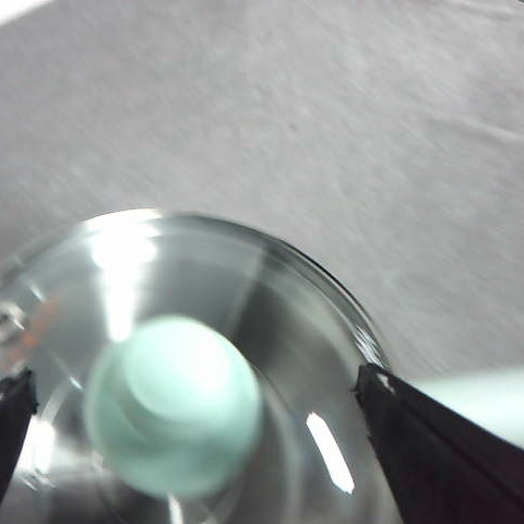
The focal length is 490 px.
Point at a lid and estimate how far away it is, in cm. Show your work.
Location: (157, 370)
Endpoints: (115, 344), (233, 475)
Size in the image = √((233 − 115)² + (475 − 344)²) = 176 px
Physical size ≈ 4.7 cm
Distance from the camera = focal length × physical size / size in the image = 490 × 4.7 / 176 = 13.1 cm
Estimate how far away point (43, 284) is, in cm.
17.6
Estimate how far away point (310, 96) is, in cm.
46.1
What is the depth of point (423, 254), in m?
0.38
